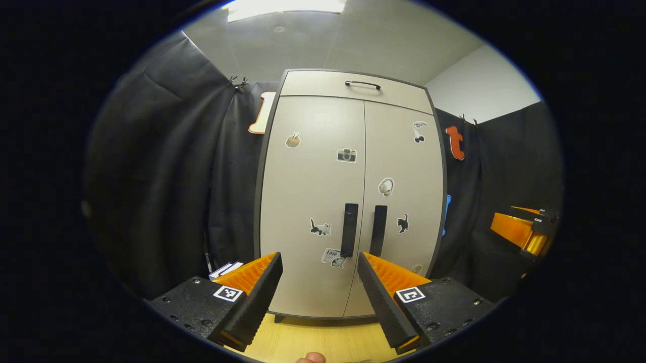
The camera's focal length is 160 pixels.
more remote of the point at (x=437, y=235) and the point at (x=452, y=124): the point at (x=452, y=124)
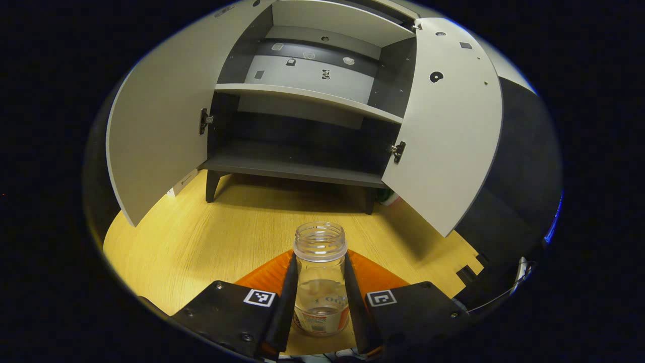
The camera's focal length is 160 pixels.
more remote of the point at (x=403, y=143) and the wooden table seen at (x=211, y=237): the point at (x=403, y=143)
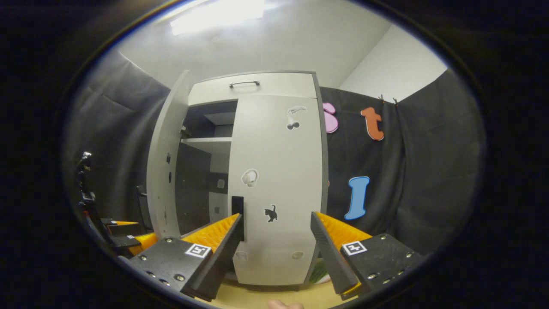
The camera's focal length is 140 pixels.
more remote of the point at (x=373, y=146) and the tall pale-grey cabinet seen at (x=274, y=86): the point at (x=373, y=146)
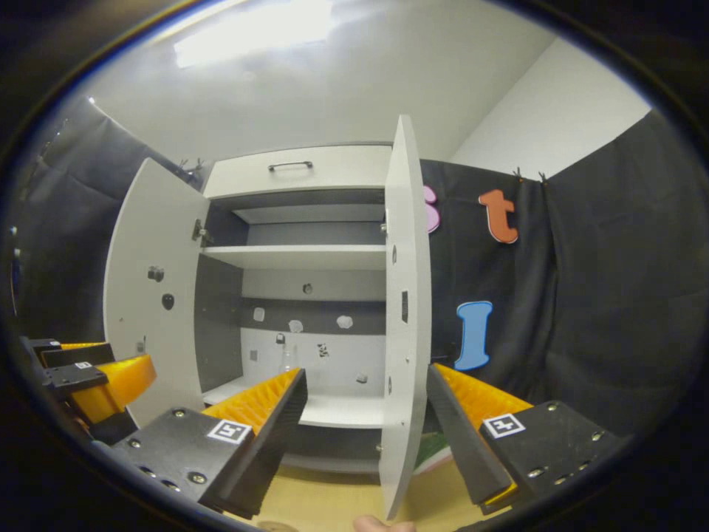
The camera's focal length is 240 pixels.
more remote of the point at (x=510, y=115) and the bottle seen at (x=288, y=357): the point at (x=510, y=115)
